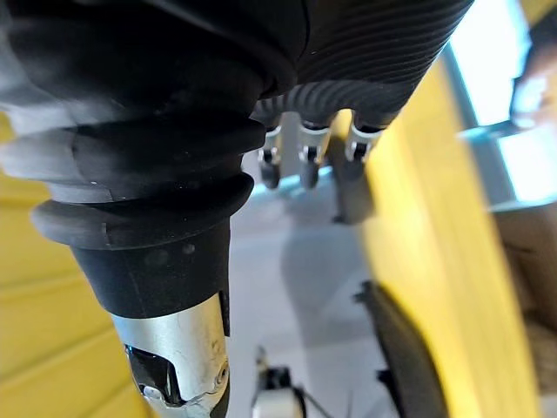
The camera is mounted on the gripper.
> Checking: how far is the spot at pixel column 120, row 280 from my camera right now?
65mm.
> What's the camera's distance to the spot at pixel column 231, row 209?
66mm.
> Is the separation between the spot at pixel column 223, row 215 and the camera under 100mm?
Yes.
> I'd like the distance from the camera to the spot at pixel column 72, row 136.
45mm.
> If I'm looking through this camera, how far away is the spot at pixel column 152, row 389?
80mm.
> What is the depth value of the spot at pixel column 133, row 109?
44mm.
